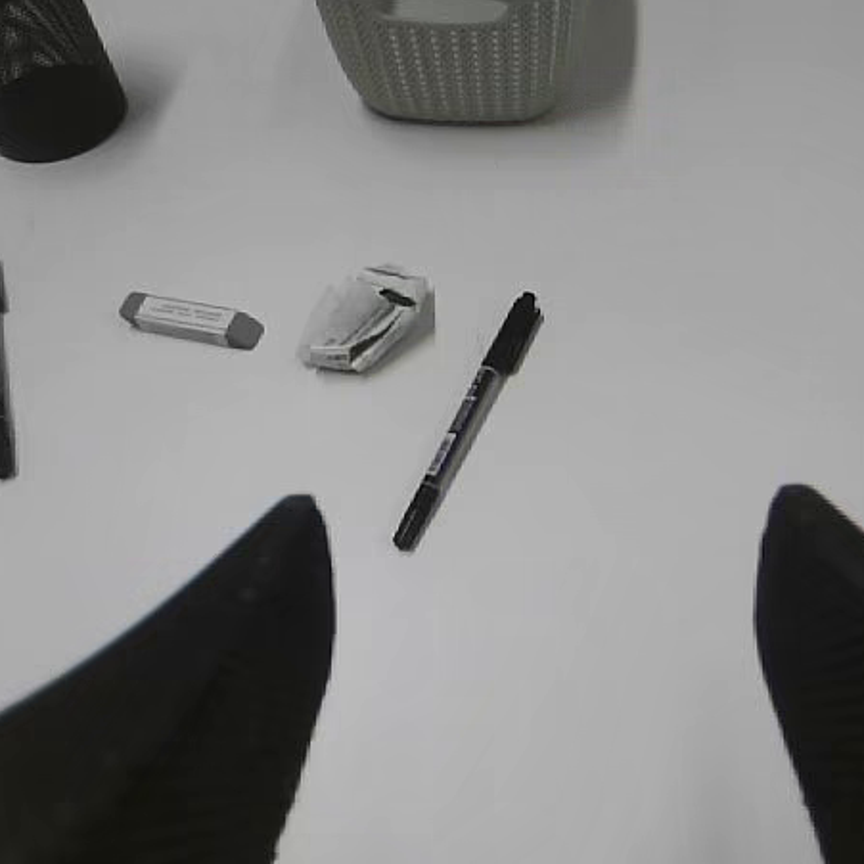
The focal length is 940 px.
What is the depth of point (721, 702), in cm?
34.9
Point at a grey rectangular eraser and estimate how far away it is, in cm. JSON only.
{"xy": [165, 317], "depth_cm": 44.4}
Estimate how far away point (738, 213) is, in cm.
49.8
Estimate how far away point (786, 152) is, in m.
0.525
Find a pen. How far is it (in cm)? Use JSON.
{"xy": [502, 361], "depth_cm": 43.1}
